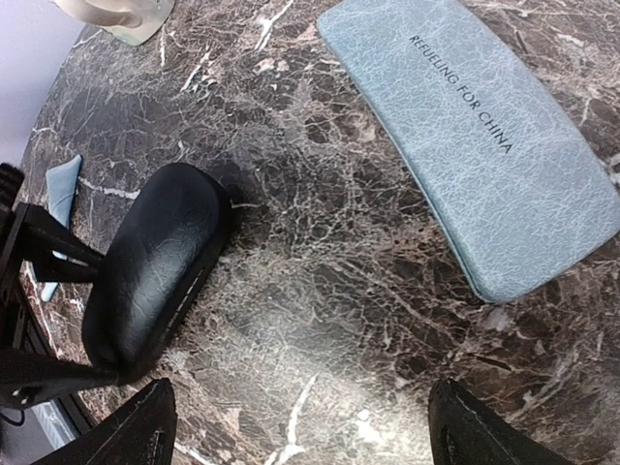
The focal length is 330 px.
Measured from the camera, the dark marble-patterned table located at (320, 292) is 16.2 centimetres away.
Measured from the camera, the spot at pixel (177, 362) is 19.6 centimetres away.
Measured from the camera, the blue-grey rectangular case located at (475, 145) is 10.7 centimetres away.
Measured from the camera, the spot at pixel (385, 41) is 12.9 centimetres away.
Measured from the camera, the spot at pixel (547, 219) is 9.2 centimetres away.
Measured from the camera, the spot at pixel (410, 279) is 14.4 centimetres away.
